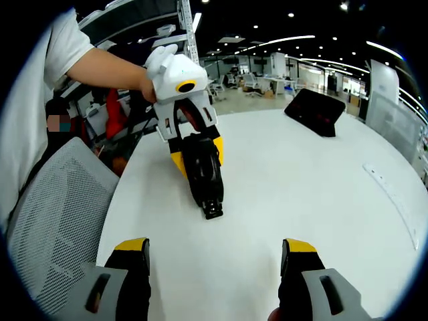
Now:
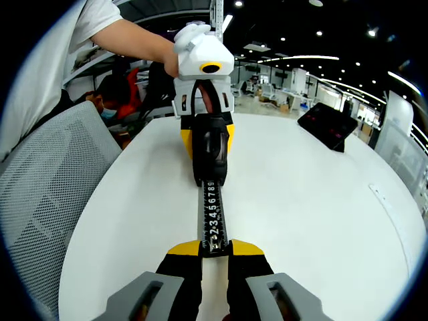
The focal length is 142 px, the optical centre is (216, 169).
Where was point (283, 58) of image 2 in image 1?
[259, 45]
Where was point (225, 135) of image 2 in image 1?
[214, 154]
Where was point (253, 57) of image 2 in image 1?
[229, 49]
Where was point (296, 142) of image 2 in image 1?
[286, 136]
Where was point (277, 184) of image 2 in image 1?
[272, 188]
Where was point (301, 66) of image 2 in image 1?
[279, 50]
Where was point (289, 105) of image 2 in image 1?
[274, 90]
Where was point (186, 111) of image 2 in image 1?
[172, 134]
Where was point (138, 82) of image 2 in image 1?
[120, 99]
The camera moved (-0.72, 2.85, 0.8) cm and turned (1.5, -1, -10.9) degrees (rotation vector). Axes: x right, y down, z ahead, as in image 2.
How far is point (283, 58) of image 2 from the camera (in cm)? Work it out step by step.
Same point in image 1: (259, 45)
Lens distortion: too large to triangulate
Depth ≈ 372.0 cm
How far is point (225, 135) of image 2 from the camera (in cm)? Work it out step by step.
Same point in image 1: (214, 154)
Lens distortion: small
Corrected for the turn = (214, 154) rotated by (-1.5, 1, 10.9) degrees = (219, 158)
Shift in y = 158 - 135 = 23 px
Pixels from centre = 158 - 169 = -11 px
Depth = (focal length · move down - pixels from centre · move ahead) / shift = (142 · 2.85 - (-11) · 0.8) / 23 = (404.7 - (-8.8)) / 23 = 413.5 / 23 = 18.0 cm
